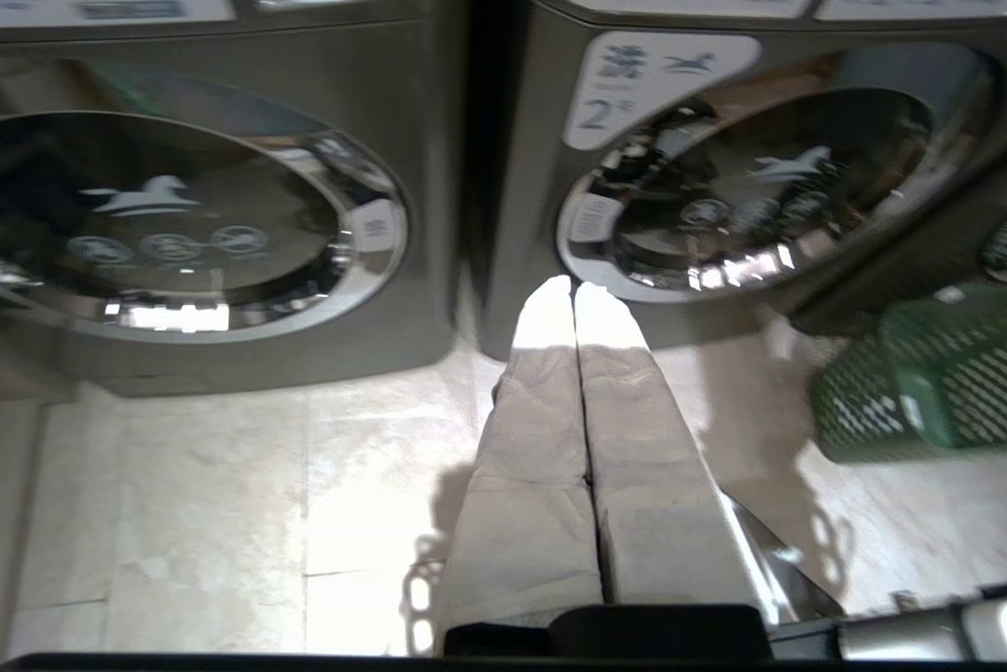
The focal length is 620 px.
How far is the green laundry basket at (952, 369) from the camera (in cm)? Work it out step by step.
Physical span: about 30.4 cm
Opposite edges: (946, 295), (959, 453)
Span in pixels = sqrt((959 - 946)^2 + (453 - 295)^2) = 159 px
Depth = focal length * physical span / span in pixels = 620 * 30.4 / 159 = 118.5 cm
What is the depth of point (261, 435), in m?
1.159
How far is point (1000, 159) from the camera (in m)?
0.850
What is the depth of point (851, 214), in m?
0.872
